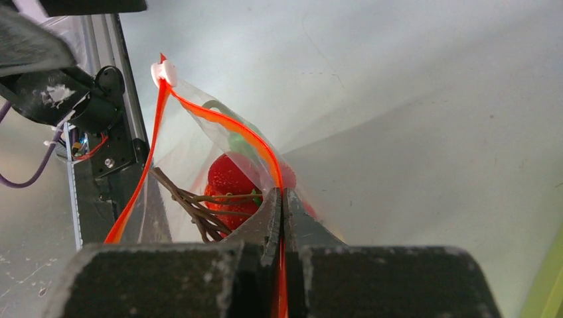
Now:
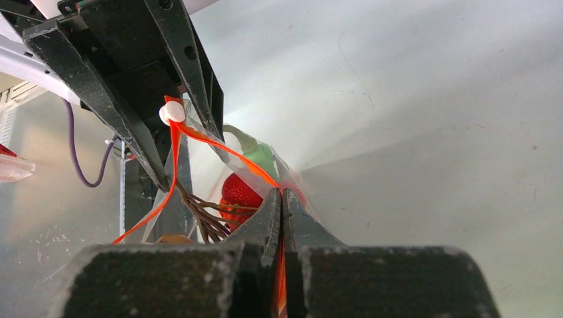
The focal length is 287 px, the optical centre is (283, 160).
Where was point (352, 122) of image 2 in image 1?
[324, 103]
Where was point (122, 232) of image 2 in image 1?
[79, 243]
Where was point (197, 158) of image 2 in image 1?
[161, 153]
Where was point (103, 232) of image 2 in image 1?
[55, 246]
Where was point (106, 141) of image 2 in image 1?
[45, 142]
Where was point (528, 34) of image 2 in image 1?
[476, 13]
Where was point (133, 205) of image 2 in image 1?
[90, 211]
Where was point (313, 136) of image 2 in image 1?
[286, 120]
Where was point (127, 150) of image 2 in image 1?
[75, 151]
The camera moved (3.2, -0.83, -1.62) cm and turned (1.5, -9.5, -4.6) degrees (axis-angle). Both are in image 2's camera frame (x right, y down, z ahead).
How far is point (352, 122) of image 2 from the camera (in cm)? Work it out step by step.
In image 1: (324, 103)
Lens distortion: small
Corrected for the turn = (324, 103) rotated by (-1.5, 9.5, 4.6) degrees = (378, 114)
Shift in x = 378 - 352 = 26 px
Pixels from centre = 378 - 283 = 95 px
Depth = (focal length × move right - pixels from centre × move ahead) / shift = (287 × 3.2 - 95 × (-1.62)) / 26 = (918.4 - (-153.9)) / 26 = 1072.3 / 26 = 41.2 cm
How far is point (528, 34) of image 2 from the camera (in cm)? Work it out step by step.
In image 1: (476, 13)
Lens distortion: small
Corrected for the turn = (476, 13) rotated by (-1.5, 9.5, 4.6) degrees = (564, 22)
Shift in x = 564 - 528 = 36 px
Pixels from centre = 564 - 283 = 281 px
Depth = (focal length × move right - pixels from centre × move ahead) / shift = (287 × 3.2 - 281 × (-1.62)) / 36 = (918.4 - (-455.22)) / 36 = 1373.62 / 36 = 38.2 cm
